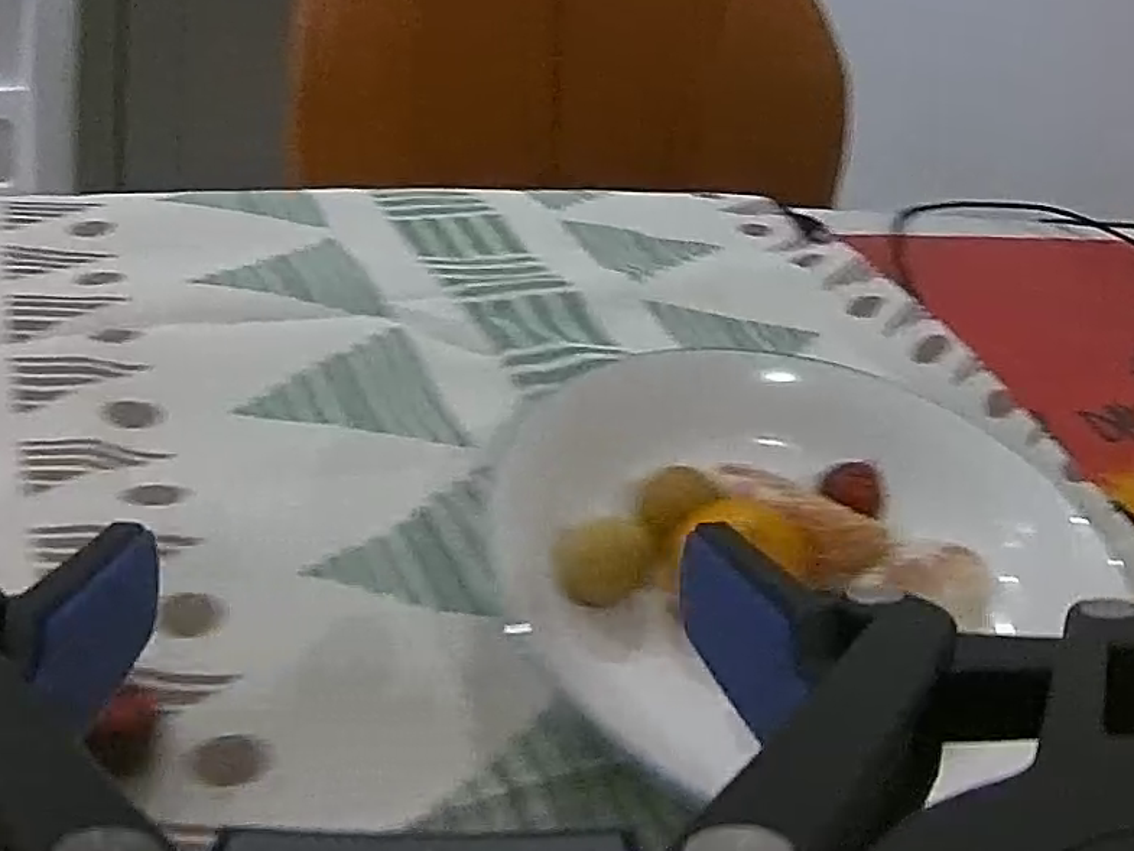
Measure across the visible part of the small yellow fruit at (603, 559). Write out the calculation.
Actual span ≈ 2.6 cm
Edges: (603, 517), (603, 606)
Span in pixels = 606 - 517 = 89 px
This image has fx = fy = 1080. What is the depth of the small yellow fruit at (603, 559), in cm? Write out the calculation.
Distance from the camera = focal length · actual span / span in pixels = 1080 · 2.6 / 89 = 31.6 cm
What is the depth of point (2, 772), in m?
0.067
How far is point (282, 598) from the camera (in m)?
0.287
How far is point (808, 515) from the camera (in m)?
0.302
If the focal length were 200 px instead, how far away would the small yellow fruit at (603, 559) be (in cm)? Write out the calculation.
Distance from the camera = focal length · actual span / span in pixels = 200 · 2.6 / 89 = 5.8 cm
